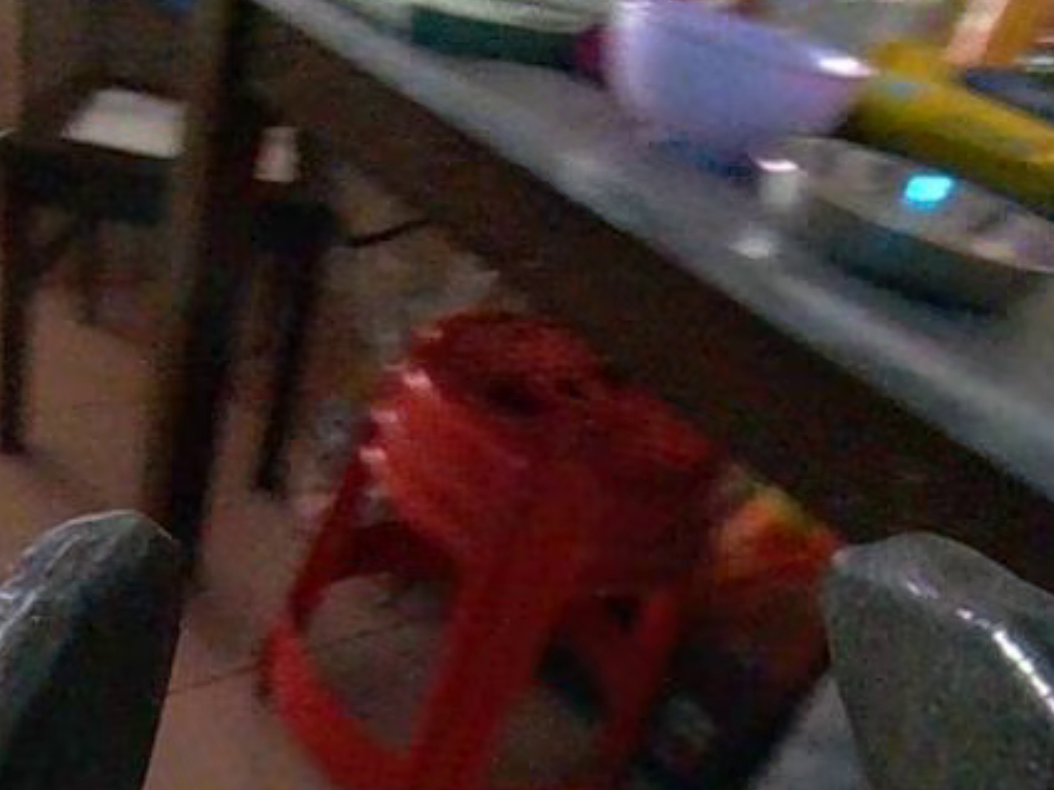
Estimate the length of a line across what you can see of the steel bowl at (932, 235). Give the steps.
Real span ~ 13.7 cm
Opposite edges: (757, 163), (1044, 282)
Apparent span = sqrt((1044 - 757)**2 + (282 - 163)**2) = 311 px
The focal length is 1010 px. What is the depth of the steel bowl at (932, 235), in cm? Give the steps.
Distance from the camera = focal length * real span / apparent span = 1010 * 13.7 / 311 = 44.5 cm
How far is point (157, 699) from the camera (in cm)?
9.5
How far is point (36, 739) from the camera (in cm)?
6.8
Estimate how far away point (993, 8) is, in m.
0.796
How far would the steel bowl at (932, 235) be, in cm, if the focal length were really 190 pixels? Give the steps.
Distance from the camera = focal length * real span / apparent span = 190 * 13.7 / 311 = 8.4 cm
